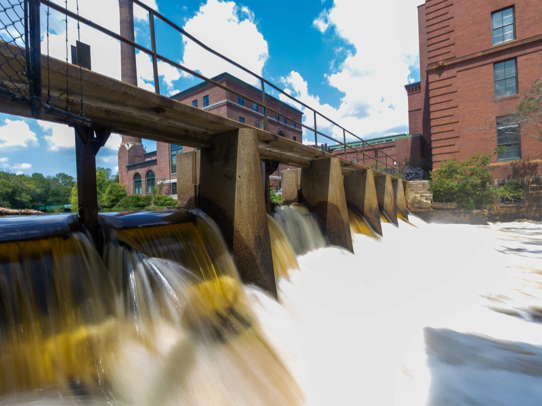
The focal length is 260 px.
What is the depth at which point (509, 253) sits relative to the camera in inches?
396

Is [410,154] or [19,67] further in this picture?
[410,154]

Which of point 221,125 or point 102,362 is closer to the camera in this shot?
point 102,362

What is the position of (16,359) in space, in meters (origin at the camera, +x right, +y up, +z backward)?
(-2.40, -1.48, -2.35)

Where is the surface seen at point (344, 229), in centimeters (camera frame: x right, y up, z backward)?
(258, -94, -941)

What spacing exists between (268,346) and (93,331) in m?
2.31

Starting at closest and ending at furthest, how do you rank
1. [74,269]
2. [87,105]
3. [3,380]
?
[3,380]
[74,269]
[87,105]

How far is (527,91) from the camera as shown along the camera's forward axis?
1679 centimetres

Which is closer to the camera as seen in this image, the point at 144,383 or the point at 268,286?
the point at 144,383

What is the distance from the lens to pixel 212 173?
6063 mm

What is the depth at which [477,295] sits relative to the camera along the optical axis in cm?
636

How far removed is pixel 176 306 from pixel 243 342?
1082 mm

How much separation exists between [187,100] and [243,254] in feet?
113

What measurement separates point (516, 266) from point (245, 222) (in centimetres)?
896

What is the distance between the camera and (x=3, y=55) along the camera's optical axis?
1.81 meters

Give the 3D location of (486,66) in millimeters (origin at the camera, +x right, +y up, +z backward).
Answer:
(14497, 9258, -18263)

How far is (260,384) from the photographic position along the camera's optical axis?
315cm

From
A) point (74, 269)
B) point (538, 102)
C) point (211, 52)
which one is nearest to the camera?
point (74, 269)

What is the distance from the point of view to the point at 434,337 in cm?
466

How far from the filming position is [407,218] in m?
18.4

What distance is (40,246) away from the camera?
3.11m

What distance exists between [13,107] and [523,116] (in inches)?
927

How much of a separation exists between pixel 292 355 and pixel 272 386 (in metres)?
0.74
